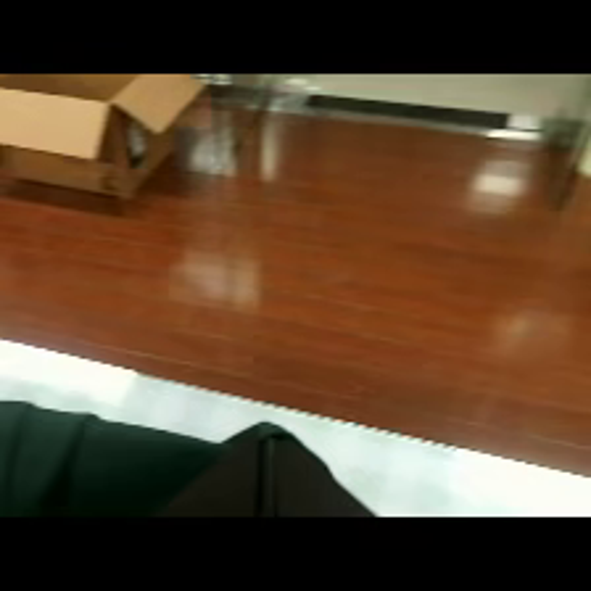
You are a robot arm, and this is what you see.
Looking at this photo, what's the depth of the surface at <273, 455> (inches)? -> Roughly 6.8 in
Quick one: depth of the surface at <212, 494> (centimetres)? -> Roughly 14.1 cm
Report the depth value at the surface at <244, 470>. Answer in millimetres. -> Roughly 159 mm
